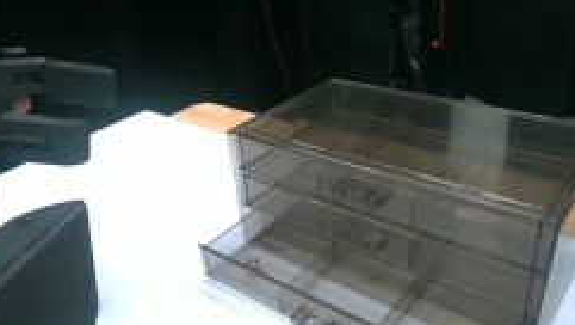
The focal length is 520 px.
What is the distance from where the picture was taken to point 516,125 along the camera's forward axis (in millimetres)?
371

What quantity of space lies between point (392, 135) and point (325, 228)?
11.2 centimetres

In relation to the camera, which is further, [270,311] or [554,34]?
[554,34]

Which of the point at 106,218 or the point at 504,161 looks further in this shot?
the point at 106,218

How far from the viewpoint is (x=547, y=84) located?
5.709 feet

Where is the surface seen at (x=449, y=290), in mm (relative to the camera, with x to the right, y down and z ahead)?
(100, 79, 318)

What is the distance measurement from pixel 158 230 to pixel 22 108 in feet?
0.59

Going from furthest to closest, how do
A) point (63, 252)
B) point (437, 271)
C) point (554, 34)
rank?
point (554, 34)
point (437, 271)
point (63, 252)

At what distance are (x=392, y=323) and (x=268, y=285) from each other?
0.281 feet

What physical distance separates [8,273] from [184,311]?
318 millimetres

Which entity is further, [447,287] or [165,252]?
[165,252]

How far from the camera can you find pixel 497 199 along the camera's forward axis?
0.906 feet

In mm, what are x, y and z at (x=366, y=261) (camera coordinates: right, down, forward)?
(54, 68, 354)

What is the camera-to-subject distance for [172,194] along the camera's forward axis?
1.709ft

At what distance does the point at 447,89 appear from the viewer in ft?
7.24

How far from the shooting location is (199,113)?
0.75m

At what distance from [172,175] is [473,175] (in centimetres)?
31.4

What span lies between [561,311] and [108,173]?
1.501 ft

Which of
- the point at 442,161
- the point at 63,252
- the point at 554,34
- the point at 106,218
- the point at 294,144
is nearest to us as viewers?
the point at 63,252

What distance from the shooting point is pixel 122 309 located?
375 mm

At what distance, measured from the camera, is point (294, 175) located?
0.36m

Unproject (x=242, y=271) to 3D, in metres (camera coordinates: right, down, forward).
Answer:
(-0.032, 0.077, 0.362)

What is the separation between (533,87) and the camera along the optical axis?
1795mm
